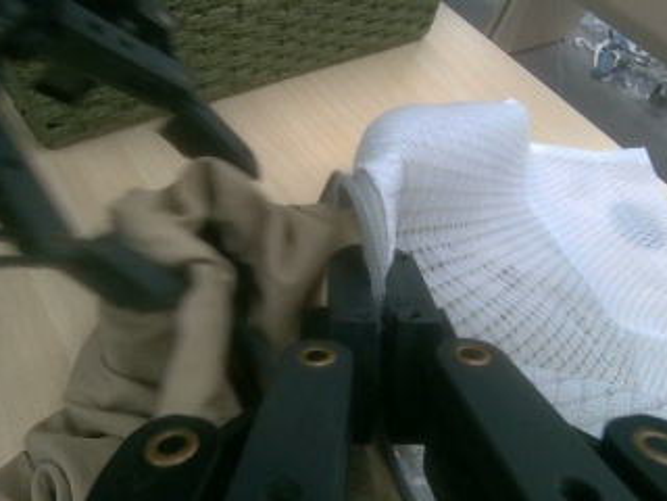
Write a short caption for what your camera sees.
Black robot grippers handle a white mesh item and some tan fabric on a light wooden table.

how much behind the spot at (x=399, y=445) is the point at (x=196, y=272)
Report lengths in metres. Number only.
0.075

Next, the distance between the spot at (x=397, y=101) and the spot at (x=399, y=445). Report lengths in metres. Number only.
0.355

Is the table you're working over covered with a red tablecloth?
No, it's bare.

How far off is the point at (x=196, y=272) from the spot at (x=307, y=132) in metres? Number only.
0.217

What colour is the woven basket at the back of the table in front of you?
Dark olive green.

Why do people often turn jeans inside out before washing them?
It helps protect the outside of the fabric from fading and wear.

